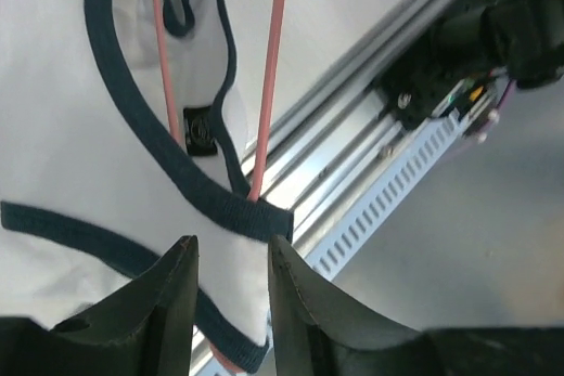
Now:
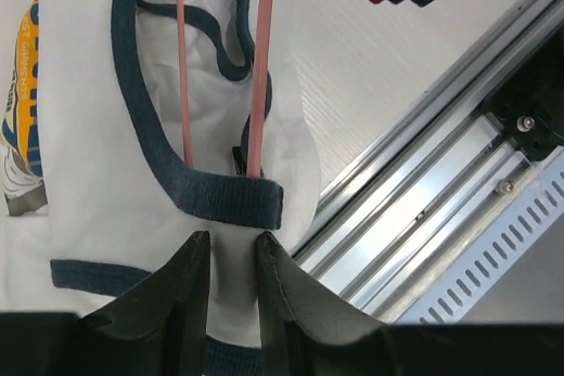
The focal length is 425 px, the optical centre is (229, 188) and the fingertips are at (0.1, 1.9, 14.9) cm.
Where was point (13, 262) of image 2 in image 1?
out of view
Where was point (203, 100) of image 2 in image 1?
[147, 51]
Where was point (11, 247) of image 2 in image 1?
out of view
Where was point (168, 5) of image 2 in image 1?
out of view
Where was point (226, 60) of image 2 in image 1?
[172, 16]
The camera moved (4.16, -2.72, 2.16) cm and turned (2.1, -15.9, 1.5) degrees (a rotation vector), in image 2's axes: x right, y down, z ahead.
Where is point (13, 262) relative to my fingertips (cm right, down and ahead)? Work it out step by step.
Same point in image 1: out of view, so can't triangulate
Depth ≈ 27.8 cm
Right of the camera = (x - centre x) * depth / focal length = (13 - 229) * 27.8 / 425 = -14.1 cm
Down from the camera = (y - centre y) * depth / focal length = (262 - 188) * 27.8 / 425 = 4.8 cm
Offset = (right, down, depth) - fingertips = (-14.1, 4.8, 27.8) - (0.1, 1.9, 14.9) = (-14.2, 2.9, 12.9) cm
Between the fingers? no
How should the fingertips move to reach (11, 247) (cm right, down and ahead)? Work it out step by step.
Same point in image 1: out of view, so can't triangulate
Depth ≈ 27.6 cm
Right of the camera ≈ -14.3 cm
Down from the camera ≈ 3.9 cm
Offset = (right, down, depth) - fingertips = (-14.3, 3.9, 27.6) - (0.1, 1.9, 14.9) = (-14.4, 2.0, 12.7) cm
Between the fingers? no
